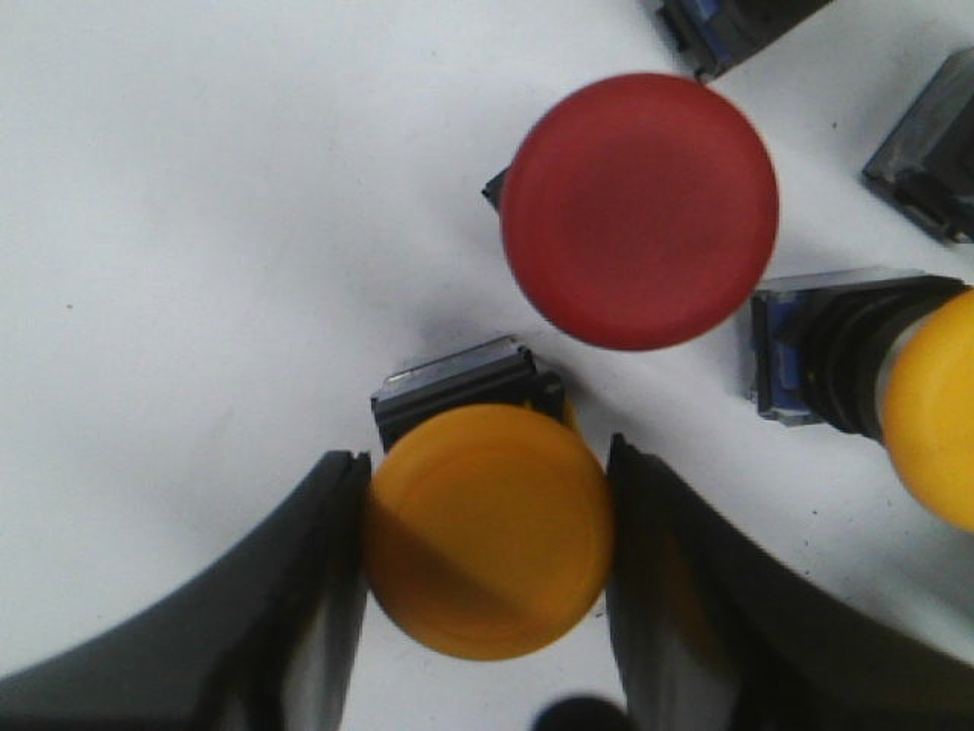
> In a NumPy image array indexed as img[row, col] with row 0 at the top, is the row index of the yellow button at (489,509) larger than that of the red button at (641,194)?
yes
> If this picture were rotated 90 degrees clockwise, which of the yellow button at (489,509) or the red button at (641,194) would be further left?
the yellow button
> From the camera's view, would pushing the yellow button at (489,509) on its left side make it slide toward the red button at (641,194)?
yes
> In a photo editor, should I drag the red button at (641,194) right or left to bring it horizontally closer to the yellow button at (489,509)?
left
